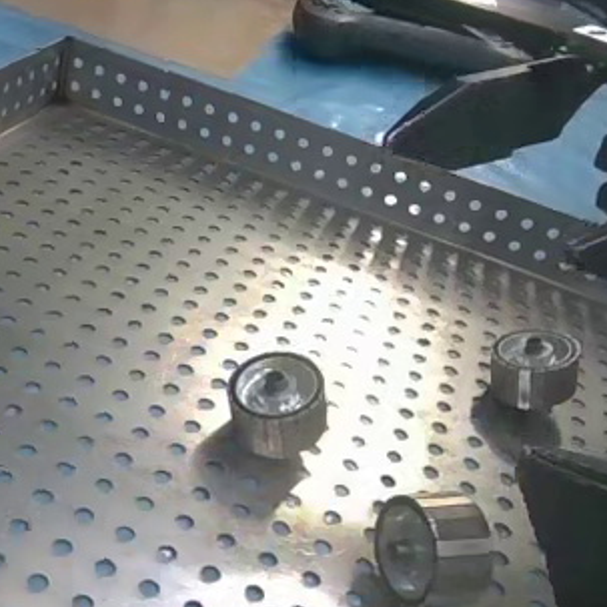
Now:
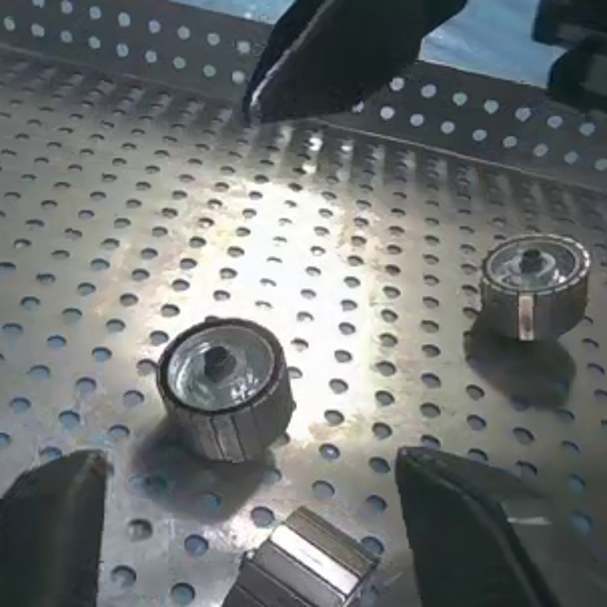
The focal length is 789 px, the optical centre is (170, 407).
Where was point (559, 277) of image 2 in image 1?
[554, 361]
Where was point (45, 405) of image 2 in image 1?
[139, 399]
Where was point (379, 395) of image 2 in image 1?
[396, 432]
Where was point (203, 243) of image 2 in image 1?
[273, 300]
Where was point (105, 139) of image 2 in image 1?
[204, 210]
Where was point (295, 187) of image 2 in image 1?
[354, 267]
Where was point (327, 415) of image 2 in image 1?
[353, 440]
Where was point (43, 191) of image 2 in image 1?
[151, 243]
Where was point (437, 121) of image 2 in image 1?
[481, 230]
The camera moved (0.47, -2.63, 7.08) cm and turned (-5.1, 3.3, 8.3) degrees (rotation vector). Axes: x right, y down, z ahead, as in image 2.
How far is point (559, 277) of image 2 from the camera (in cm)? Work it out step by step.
Same point in image 1: (554, 361)
Lens distortion: small
Without the rotation = (554, 361) rotated by (5.1, -3.3, -8.3) degrees = (488, 241)
Parallax in x = 488 - 559 = -71 px
Pixels from centre = 488 - 170 = 318 px
Depth = (focal length * move right - pixels from centre * move ahead) / parallax = (789 * 0.47 - 318 * 7.08) / (-71) = (370.83 - 2251.44) / (-71) = -1880.61 / (-71) = 26.5 cm
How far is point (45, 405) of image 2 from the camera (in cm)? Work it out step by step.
Same point in image 1: (139, 399)
Lens distortion: small
Without the rotation = (139, 399) rotated by (5.1, -3.3, -8.3) degrees = (87, 336)
Parallax in y = 336 - 405 = -69 px
Pixels from centre = 336 - 407 = -71 px
Depth = (focal length * move down - pixels from centre * move ahead) / parallax = (789 * (-2.63) - (-71) * 7.08) / (-69) = (-2075.07 - (-502.68)) / (-69) = -1572.39 / (-69) = 22.8 cm
